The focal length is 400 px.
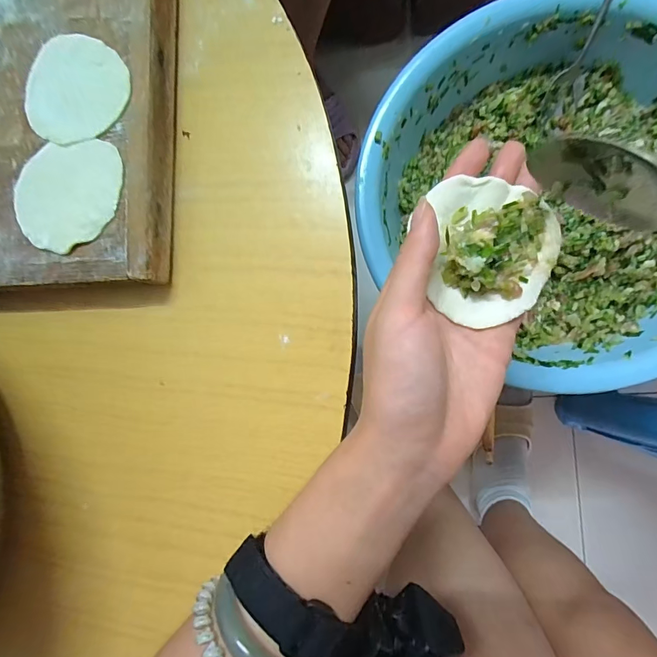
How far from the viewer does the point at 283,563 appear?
19.0 centimetres

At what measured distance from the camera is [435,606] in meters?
0.204

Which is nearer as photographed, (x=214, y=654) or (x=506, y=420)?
(x=214, y=654)

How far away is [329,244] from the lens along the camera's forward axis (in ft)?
0.802

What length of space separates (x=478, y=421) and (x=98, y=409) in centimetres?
24.7

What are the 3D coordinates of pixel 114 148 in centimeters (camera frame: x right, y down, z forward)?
(-13.3, -11.2, 24.5)

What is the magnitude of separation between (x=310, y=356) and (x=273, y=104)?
0.166 m

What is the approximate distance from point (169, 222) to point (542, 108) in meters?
0.366

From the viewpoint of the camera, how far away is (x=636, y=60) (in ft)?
1.164

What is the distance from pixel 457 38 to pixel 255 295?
301 mm

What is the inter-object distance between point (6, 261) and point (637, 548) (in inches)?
34.68

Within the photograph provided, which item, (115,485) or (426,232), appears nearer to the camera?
(426,232)

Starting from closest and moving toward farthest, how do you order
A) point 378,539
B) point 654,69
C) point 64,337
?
point 378,539 < point 64,337 < point 654,69

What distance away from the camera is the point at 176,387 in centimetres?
26.5

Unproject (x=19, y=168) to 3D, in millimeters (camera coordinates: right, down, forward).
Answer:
(-202, -105, 260)

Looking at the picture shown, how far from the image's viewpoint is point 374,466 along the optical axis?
178mm

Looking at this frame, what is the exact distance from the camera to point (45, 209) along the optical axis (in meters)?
0.250

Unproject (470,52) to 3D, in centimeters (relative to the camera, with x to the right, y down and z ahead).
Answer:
(13.0, -25.3, 36.3)

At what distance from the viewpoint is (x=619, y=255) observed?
390mm

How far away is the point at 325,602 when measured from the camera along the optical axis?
0.601 ft

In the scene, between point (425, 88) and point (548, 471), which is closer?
point (425, 88)

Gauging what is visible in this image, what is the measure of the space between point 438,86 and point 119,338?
0.358m

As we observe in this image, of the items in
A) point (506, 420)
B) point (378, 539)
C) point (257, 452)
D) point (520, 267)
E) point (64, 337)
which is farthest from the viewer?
point (506, 420)
